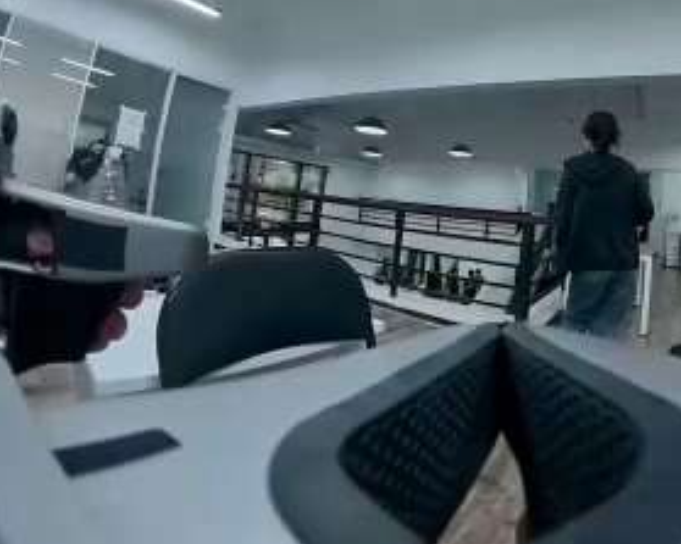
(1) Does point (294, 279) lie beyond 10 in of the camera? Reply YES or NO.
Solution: YES.
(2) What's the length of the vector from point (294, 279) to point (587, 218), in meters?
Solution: From point (294, 279) to point (587, 218) it is 1.484 m.
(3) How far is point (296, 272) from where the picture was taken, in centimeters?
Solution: Point (296, 272) has a depth from the camera of 80.8 cm.
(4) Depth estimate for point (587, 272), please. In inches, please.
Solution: Relative to the camera, point (587, 272) sits at a depth of 63.6 in.
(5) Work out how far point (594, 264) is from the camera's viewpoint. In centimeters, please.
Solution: The camera sees point (594, 264) at a depth of 156.2 cm.
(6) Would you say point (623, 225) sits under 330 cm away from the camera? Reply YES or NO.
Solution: YES.
